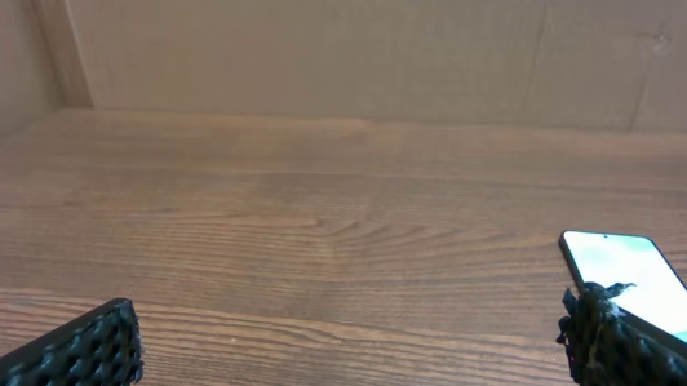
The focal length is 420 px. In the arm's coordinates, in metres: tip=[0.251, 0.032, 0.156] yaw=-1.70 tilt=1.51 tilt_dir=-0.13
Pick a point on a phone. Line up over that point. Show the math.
Phone: at (645, 278)
Spot straight below the gripper: below the image
Offset right in the image ≈ 0.235 m
Offset up in the image ≈ 0.173 m
Image right, in the arm's axes = (cos(yaw), sin(yaw)) = (cos(-1.70), sin(-1.70)) = (-0.129, -0.992)
Image up, in the arm's axes = (-sin(yaw), cos(yaw)) = (0.992, -0.129)
Move = offset right × image right + offset up × image up = 0.235 × (-0.129, -0.992) + 0.173 × (0.992, -0.129) = (0.141, -0.255) m
Target = tip + move = (0.251, 0.032) + (0.141, -0.255) = (0.392, -0.223) m
Length of the move = √(0.141² + (-0.255)²) = 0.291 m
Lined up before the move (within 0.02 m)? 0.291 ≥ 0.02, so no
